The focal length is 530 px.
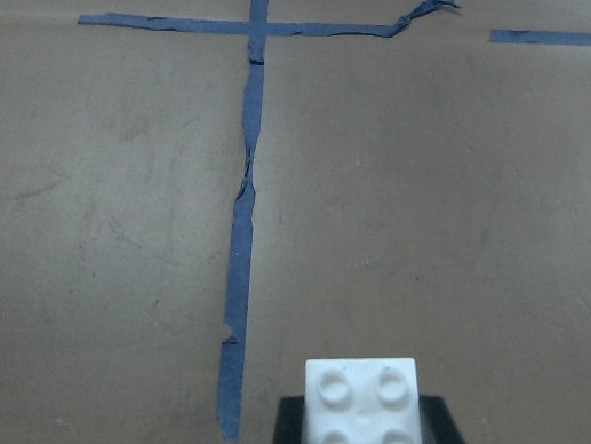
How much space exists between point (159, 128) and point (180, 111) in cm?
1.5

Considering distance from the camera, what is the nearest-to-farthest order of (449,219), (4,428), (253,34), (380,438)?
(380,438)
(4,428)
(449,219)
(253,34)

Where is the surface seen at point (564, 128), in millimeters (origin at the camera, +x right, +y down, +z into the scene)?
(144, -50, 280)

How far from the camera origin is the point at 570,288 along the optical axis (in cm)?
23.9

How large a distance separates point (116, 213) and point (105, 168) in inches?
1.04

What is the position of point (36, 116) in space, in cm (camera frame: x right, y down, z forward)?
(-13.4, -5.5, 28.4)

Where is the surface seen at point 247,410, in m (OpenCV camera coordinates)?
(-0.020, 0.077, 0.216)

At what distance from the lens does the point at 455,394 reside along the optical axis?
8.59 inches

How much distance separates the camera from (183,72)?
0.297 m

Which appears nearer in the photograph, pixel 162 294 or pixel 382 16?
pixel 162 294

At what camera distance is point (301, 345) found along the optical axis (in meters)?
0.228

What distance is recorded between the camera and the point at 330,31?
31.1cm

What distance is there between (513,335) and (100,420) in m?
0.178

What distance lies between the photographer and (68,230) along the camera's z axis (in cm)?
25.4

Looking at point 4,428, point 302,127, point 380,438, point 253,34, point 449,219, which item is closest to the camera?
point 380,438

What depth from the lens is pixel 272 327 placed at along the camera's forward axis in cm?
23.2

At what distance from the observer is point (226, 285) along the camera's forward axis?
241 mm

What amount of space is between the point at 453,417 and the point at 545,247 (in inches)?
3.69

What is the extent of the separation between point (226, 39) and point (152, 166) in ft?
0.299

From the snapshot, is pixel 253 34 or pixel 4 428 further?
pixel 253 34

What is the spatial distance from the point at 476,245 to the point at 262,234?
10.2 cm

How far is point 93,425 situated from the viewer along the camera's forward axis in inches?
8.44

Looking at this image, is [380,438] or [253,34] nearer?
[380,438]
